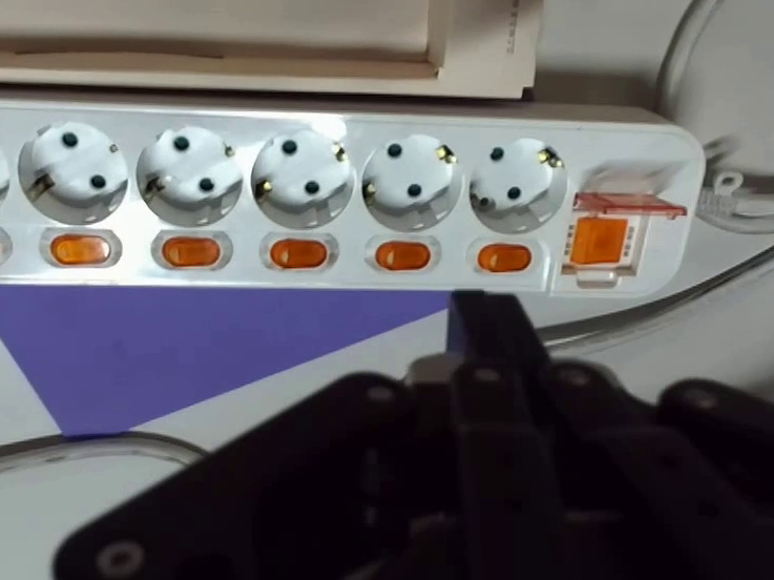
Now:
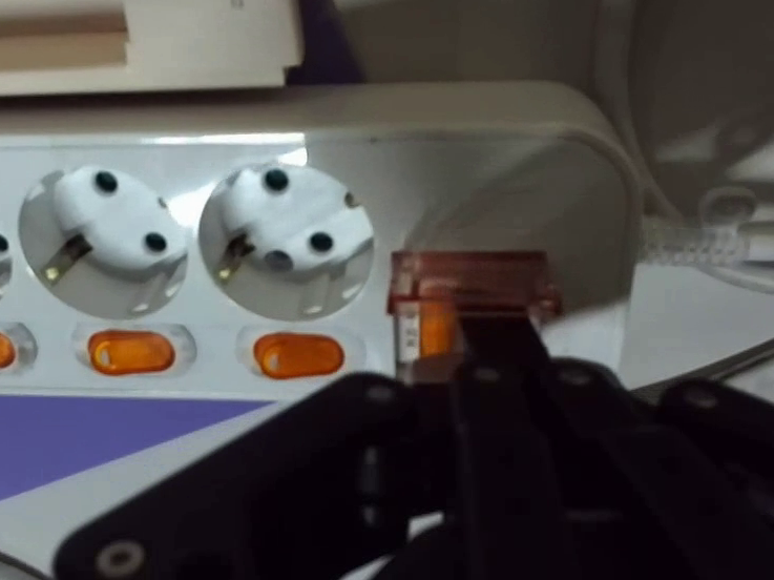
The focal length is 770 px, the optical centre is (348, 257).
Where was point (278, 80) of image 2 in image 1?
[519, 95]
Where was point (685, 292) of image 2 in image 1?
[689, 237]
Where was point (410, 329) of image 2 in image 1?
[568, 243]
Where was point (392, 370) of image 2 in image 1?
[556, 271]
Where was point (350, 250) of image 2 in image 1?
[530, 198]
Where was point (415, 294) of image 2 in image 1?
[590, 215]
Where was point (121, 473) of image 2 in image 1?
[312, 370]
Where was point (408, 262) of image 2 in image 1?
[582, 198]
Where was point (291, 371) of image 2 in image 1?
[499, 268]
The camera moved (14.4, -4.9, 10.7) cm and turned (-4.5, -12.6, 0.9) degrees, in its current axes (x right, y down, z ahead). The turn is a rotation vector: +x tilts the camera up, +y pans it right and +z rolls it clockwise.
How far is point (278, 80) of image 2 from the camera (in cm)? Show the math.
Same point in image 1: (519, 95)
Lens distortion: small
With the camera's turn undone = (519, 95) rotated by (4.5, 12.6, -0.9) degrees = (712, 10)
Parallax in x = 712 - 278 = 434 px
Pixels from centre = 712 - 348 = 364 px
Depth = (focal length * move right - pixels from centre * move ahead) / parallax = (770 * 14.4 - 364 * 10.7) / 434 = (11088 - 3894.8) / 434 = 7193.2 / 434 = 16.6 cm
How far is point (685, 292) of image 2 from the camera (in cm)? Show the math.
Same point in image 1: (689, 237)
Lens distortion: small
With the camera's turn undone = (689, 237) rotated by (4.5, 12.6, -0.9) degrees = (920, 161)
Parallax in x = 920 - 685 = 235 px
Pixels from centre = 920 - 348 = 572 px
Depth = (focal length * move right - pixels from centre * move ahead) / parallax = (770 * 14.4 - 572 * 10.7) / 235 = (11088 - 6120.4) / 235 = 4967.6 / 235 = 21.1 cm
